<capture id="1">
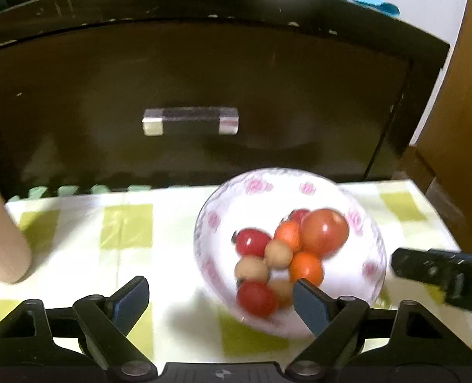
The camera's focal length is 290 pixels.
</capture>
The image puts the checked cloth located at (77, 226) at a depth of 27.2 cm.
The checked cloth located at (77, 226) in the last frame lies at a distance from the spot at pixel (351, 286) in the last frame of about 28.2 cm.
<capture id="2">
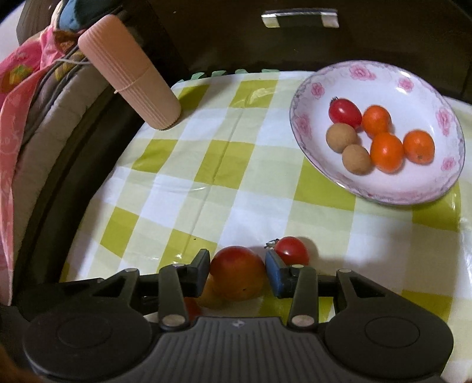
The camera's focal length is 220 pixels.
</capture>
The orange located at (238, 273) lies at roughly 12.7 cm from the camera.
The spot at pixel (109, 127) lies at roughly 30.7 cm from the camera.
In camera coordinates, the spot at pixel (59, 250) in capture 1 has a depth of 24.8 cm.
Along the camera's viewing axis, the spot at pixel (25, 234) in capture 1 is 25.4 cm out.
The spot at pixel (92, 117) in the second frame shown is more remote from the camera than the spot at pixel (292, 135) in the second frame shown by 5.6 cm.
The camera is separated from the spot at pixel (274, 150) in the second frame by 22.0 cm.
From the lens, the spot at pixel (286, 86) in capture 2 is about 25.0 cm away.
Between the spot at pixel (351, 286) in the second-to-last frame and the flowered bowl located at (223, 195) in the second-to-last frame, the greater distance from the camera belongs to the flowered bowl located at (223, 195) in the second-to-last frame.
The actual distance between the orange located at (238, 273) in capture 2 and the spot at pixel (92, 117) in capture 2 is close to 33.3 cm.
